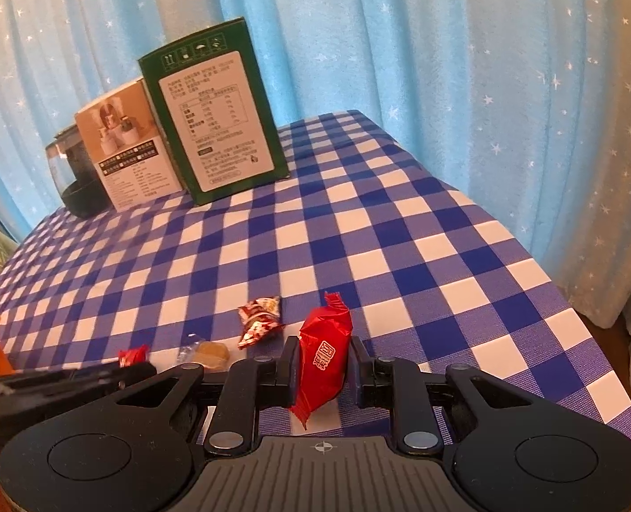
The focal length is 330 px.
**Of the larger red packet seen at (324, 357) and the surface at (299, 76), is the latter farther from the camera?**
yes

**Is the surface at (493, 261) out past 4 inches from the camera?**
yes

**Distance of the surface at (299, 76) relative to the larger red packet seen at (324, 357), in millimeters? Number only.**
599

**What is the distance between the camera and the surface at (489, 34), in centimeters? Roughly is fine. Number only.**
47

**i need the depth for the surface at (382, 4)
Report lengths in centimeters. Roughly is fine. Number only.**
51

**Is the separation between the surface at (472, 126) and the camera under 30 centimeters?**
no

